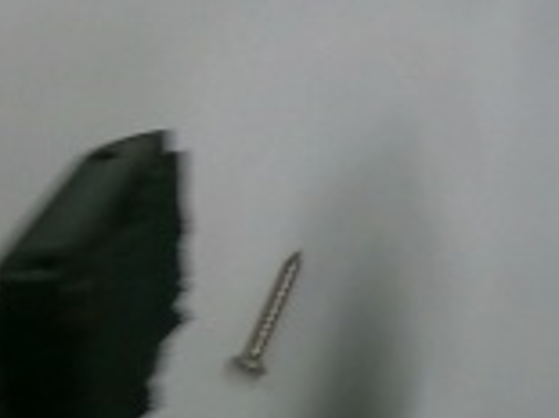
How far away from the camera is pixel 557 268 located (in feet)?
0.528

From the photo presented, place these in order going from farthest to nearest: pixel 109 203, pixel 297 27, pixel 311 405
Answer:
pixel 297 27, pixel 311 405, pixel 109 203

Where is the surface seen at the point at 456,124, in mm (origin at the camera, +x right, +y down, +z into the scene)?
(38, -18, 168)

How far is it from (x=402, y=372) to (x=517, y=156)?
5.3 centimetres

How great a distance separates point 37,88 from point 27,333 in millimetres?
104

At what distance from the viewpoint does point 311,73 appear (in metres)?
0.169

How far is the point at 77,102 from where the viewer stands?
6.44 inches

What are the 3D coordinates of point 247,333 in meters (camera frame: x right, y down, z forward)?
(-0.006, 0.024, 0.154)

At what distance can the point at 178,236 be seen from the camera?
0.314 feet

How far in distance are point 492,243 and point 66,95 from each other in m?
0.093

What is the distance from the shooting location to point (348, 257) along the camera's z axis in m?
0.159

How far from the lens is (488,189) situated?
0.539 feet

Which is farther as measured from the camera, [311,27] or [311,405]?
[311,27]

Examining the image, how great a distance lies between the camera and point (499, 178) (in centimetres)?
16.5

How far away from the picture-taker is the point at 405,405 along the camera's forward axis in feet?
0.500

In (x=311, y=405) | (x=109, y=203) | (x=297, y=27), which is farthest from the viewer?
(x=297, y=27)

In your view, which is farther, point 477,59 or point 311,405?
point 477,59

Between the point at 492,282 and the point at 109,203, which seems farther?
the point at 492,282

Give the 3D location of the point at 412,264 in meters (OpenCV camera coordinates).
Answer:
(0.027, 0.011, 0.159)

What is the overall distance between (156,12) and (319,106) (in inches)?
1.62

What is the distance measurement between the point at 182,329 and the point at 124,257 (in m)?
0.077

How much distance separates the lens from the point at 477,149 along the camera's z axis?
0.547 feet

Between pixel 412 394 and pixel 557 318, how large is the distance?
34mm
